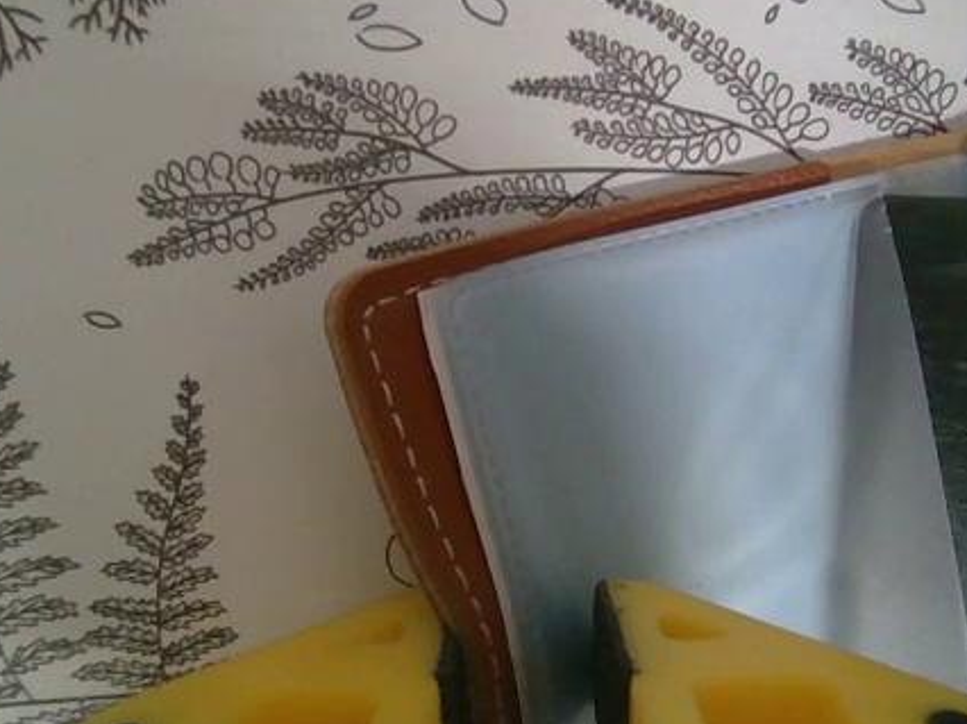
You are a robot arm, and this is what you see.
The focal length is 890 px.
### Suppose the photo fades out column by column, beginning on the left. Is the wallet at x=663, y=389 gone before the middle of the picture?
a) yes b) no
b

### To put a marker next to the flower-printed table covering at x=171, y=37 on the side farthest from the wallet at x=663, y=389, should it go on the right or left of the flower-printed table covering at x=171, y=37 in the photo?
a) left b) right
a

